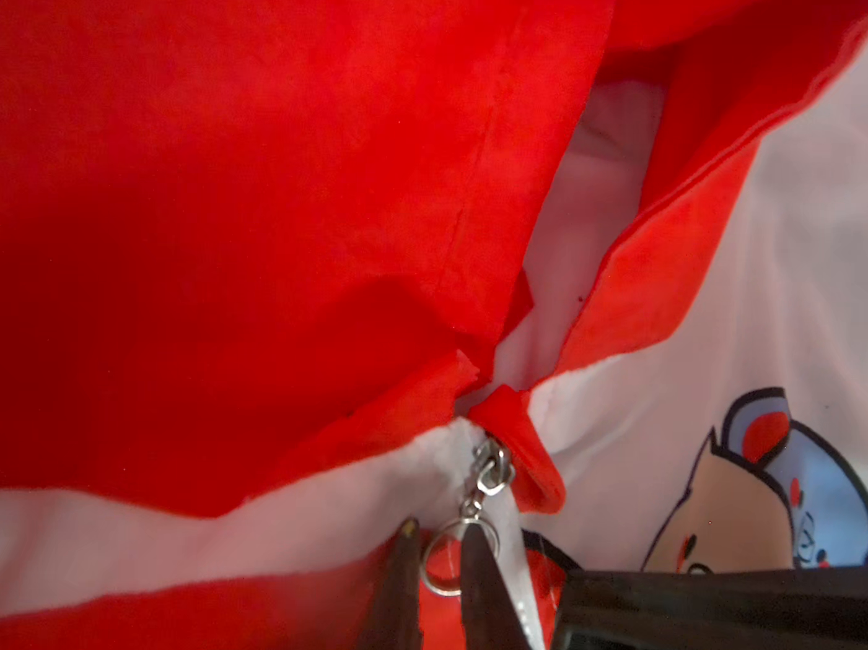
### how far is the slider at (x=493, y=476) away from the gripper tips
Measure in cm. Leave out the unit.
2.2

